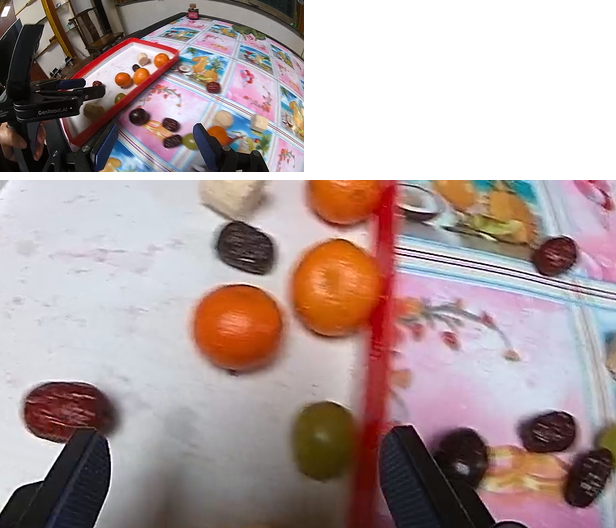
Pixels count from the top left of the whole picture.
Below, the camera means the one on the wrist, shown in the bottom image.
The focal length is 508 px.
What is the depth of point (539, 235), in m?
0.256
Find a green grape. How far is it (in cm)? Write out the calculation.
Position in the image: (323, 441)
Edges: (290, 441), (356, 441)
Size in pixels = 356 − 290 = 66 px
True size ≈ 2.1 cm
Distance from the camera = focal length × true size ÷ size in pixels = 508 × 2.1 ÷ 66 = 16.2 cm
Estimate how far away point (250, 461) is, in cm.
17.2
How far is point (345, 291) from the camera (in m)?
0.185
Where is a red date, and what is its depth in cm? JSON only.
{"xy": [68, 410], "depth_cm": 16.1}
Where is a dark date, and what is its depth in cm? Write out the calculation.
Position in the image: (245, 247)
Edges: (216, 235), (276, 262)
Size in pixels = √((276 − 216)² + (262 − 235)²) = 66 px
True size ≈ 2.8 cm
Distance from the camera = focal length × true size ÷ size in pixels = 508 × 2.8 ÷ 66 = 21.6 cm
